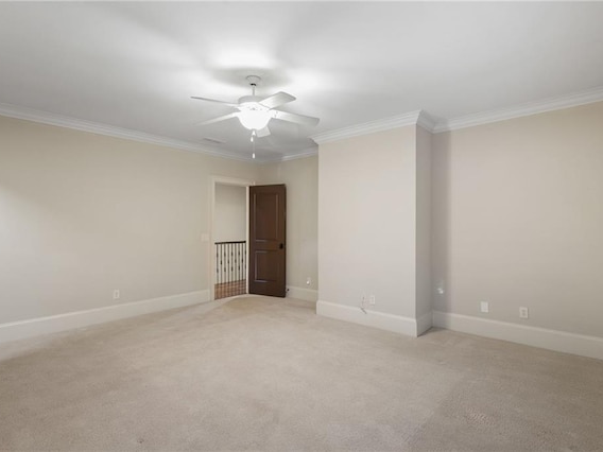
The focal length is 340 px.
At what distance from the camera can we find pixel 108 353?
11.6 feet

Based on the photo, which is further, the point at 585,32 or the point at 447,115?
the point at 447,115

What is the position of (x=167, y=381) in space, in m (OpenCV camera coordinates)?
(-1.15, 1.33, 2.91)

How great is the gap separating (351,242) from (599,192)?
2.75m

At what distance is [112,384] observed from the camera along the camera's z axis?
2860 mm

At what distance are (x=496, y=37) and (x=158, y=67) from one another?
105 inches

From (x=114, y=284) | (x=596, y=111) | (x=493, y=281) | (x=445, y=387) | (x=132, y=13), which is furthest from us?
(x=114, y=284)

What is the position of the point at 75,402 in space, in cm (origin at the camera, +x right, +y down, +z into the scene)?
(-171, 134, 258)

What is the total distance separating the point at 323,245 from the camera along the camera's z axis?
5.12 metres

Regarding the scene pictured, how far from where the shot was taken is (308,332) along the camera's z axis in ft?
13.9

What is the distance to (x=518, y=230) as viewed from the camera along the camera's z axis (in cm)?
387

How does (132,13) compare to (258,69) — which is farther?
(258,69)

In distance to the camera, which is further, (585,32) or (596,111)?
(596,111)

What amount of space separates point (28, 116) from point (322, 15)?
389cm

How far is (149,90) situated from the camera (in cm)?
342

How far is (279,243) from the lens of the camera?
21.1 feet

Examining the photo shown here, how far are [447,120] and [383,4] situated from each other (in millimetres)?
2638

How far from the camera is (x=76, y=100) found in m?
3.70

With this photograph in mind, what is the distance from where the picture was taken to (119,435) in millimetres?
2183

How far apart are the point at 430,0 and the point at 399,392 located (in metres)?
2.78

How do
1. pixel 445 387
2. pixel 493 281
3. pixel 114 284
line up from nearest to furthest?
1. pixel 445 387
2. pixel 493 281
3. pixel 114 284

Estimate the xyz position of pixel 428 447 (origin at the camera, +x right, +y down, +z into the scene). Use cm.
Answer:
(78, 135, 205)

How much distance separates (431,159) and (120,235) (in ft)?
14.8
